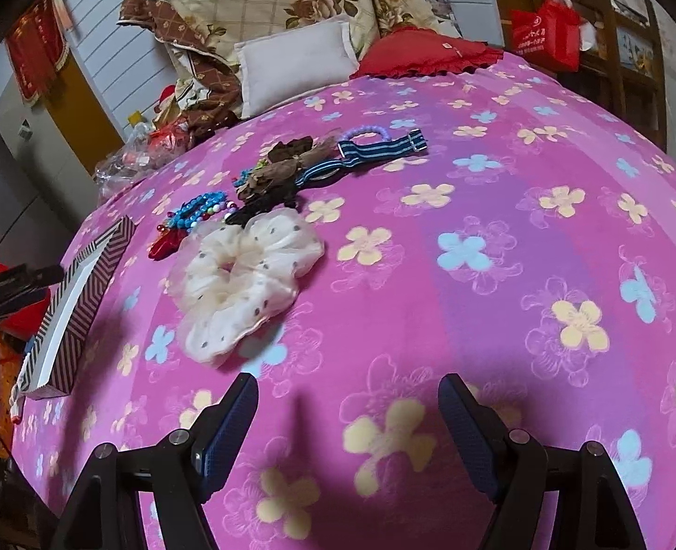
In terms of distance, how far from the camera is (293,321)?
0.18 m

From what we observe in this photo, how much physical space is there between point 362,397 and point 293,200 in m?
0.18

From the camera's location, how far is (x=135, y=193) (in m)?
0.68

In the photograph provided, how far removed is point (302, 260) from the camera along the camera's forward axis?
0.19 metres

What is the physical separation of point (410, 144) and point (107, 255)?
1.484ft

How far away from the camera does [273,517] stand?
10.5 cm

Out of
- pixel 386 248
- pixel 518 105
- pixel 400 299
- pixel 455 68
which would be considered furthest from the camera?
pixel 455 68

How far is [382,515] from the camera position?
95mm

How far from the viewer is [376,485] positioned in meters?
0.11

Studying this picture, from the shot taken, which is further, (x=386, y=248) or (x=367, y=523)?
(x=386, y=248)

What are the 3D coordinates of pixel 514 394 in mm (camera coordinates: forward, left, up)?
(112, -86, -56)

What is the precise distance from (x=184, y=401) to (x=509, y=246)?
25.0 cm

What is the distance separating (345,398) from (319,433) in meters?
0.02

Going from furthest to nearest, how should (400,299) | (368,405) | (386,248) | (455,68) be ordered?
(455,68), (386,248), (400,299), (368,405)

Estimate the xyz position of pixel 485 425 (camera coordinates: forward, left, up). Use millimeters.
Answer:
(71, -45, -45)

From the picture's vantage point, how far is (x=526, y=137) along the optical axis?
254 mm

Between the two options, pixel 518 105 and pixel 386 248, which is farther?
pixel 518 105

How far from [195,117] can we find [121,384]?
3.139 ft

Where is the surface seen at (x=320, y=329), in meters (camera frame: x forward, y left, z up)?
(0.174, 0.011, -0.034)

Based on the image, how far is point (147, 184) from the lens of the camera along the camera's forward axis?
26.49 inches

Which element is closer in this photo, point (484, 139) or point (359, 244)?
point (359, 244)

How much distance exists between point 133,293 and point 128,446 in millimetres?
197

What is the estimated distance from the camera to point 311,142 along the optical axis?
0.32m
